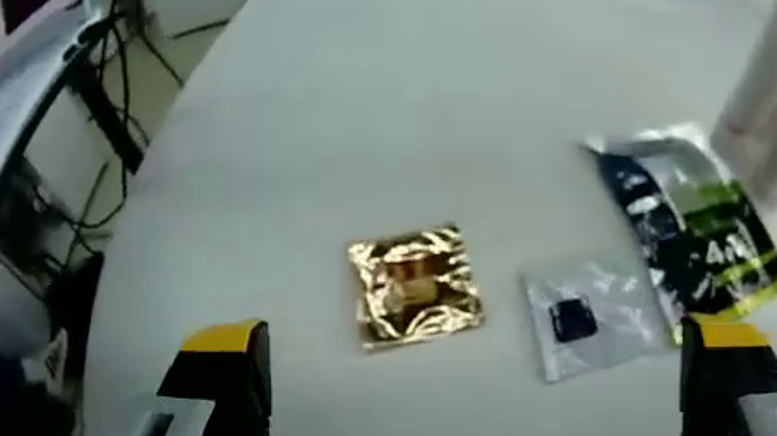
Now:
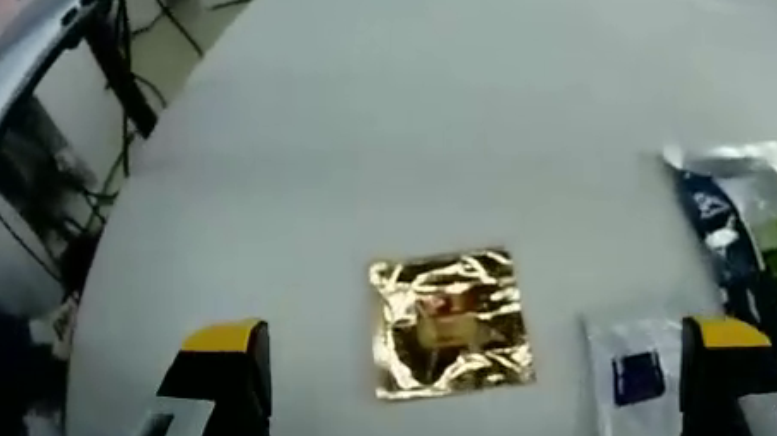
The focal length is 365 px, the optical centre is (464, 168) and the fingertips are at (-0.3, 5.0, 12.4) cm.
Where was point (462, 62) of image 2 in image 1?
[413, 77]
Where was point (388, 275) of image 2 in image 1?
[363, 253]
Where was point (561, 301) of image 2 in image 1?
[504, 262]
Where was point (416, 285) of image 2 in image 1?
[386, 258]
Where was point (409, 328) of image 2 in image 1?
[383, 292]
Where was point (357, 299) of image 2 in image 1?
[340, 274]
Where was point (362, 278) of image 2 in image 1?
[343, 258]
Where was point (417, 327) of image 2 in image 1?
[390, 290]
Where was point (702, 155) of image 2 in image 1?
[623, 139]
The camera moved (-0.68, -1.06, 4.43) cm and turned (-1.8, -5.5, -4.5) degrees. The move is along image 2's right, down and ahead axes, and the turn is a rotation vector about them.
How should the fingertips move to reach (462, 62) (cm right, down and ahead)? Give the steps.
Match in image 1: (413, 77)
Lens distortion: small
Without the rotation = (413, 77) rotated by (1.8, 5.5, 4.5) degrees = (456, 63)
Parallax in x = 456 - 462 = -6 px, too small to triangulate
Depth ~ 25.5 cm
Right of the camera ~ -0.1 cm
Down from the camera ~ -7.6 cm
From the fingertips = (right, down, depth) - fingertips = (-0.1, -7.6, 25.5) - (-0.3, 5.0, 12.4) = (0.2, -12.6, 13.1) cm
Would closing now pinch that exact spot? no
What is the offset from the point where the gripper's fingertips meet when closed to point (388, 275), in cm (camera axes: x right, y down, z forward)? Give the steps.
Match in image 1: (363, 253)
Lens distortion: small
Without the rotation = (363, 253) rotated by (1.8, 5.5, 4.5) degrees = (395, 233)
Parallax in y = 233 - 275 = -42 px
Pixels from centre = 233 - 168 = 65 px
Depth = (focal length * move down - pixels from centre * move ahead) / parallax = (365 * (-1.06) - 65 * 4.43) / (-42) = (-386.9 - 287.95) / (-42) = -674.85 / (-42) = 16.1 cm
Right of the camera ~ -3.5 cm
Down from the camera ~ 5.0 cm
From the fingertips = (right, down, depth) - fingertips = (-3.5, 5.0, 16.1) - (-0.3, 5.0, 12.4) = (-3.2, 0.0, 3.7) cm
Would closing now pinch that exact spot? no
